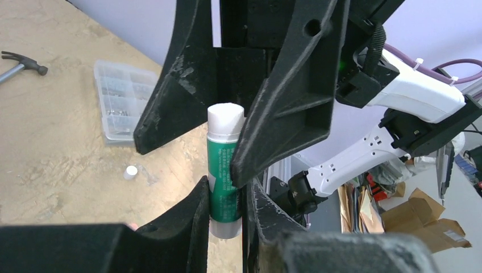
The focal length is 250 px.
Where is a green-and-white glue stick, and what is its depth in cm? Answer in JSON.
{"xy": [225, 113], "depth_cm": 11.0}
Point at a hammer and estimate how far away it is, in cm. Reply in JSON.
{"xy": [27, 63], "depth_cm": 45.3}
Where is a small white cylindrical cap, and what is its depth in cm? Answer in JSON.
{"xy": [131, 170], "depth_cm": 45.4}
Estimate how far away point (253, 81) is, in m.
0.169
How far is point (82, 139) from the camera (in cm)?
44.6
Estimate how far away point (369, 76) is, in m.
0.247
